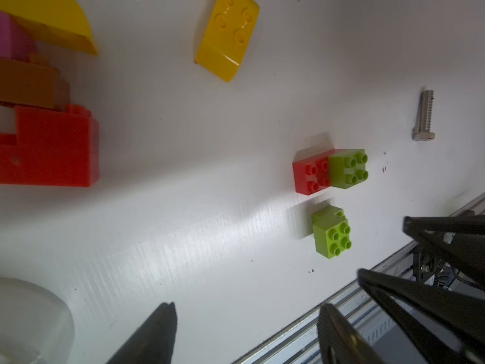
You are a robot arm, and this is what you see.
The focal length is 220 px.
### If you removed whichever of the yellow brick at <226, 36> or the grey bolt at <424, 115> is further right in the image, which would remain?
The yellow brick

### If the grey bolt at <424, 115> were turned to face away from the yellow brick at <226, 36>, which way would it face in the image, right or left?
Right

